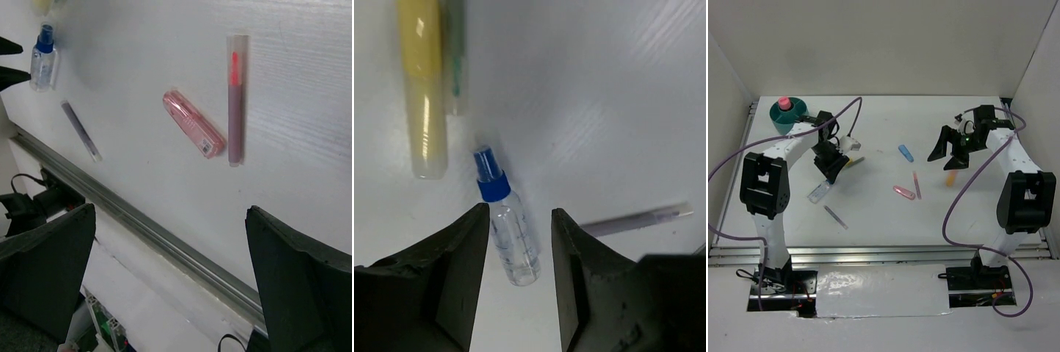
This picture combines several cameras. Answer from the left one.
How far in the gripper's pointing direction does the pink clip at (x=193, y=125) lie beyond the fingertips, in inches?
About 5.8 inches along the axis.
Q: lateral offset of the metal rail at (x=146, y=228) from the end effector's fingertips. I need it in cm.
My estimate is 5.5 centimeters to the left.
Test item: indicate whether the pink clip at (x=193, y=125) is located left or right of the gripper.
Going by the photo, right.
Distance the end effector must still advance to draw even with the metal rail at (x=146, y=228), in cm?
16.5 centimeters from the fingertips.
